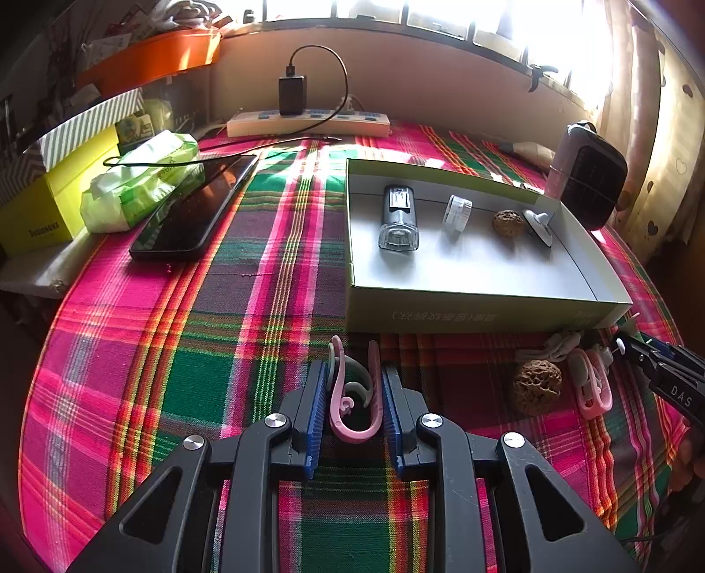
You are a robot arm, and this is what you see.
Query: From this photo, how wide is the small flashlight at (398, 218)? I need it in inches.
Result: 0.9
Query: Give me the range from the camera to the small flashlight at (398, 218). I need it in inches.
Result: 6.9
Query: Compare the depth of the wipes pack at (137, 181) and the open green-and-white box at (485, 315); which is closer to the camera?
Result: open green-and-white box
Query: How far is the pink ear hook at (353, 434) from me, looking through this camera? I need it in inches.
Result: 4.0
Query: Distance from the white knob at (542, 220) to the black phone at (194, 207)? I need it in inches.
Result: 12.4
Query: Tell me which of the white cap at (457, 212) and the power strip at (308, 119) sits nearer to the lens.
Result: white cap
